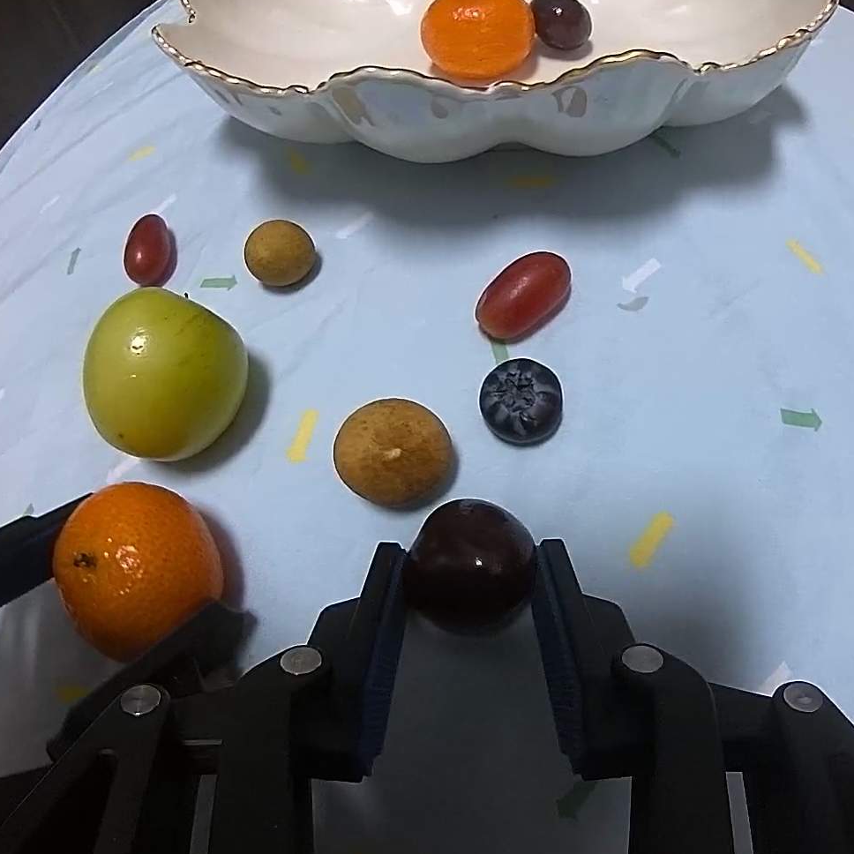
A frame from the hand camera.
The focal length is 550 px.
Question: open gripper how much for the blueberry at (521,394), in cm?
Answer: 2.1

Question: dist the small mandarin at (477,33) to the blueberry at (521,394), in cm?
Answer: 14.7

